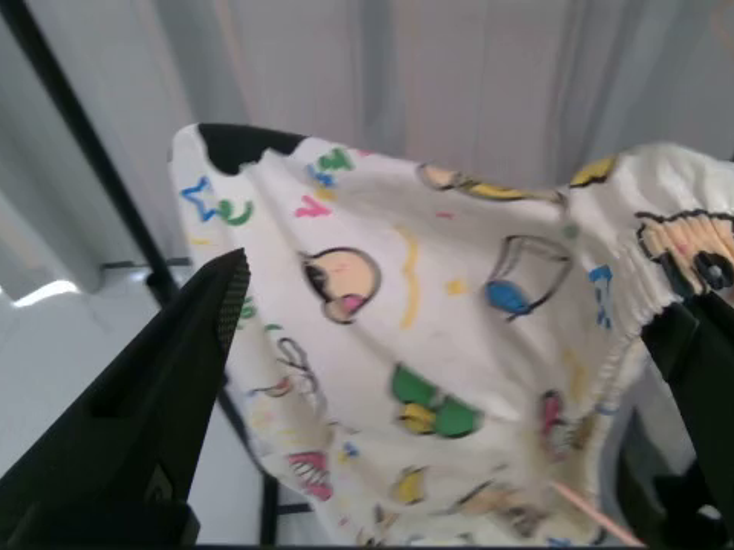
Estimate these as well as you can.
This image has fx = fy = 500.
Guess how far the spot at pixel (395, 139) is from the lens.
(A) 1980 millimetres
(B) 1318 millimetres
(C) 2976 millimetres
B
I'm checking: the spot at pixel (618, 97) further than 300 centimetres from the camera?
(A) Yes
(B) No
B
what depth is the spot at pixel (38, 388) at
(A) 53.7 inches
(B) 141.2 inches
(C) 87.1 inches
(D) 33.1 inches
A
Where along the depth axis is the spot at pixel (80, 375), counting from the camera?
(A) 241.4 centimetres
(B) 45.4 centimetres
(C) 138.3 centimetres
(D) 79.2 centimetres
C
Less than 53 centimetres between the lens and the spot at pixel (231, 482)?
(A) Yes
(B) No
B
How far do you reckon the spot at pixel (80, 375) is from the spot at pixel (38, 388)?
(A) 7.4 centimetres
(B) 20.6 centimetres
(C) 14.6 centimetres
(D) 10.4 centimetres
D
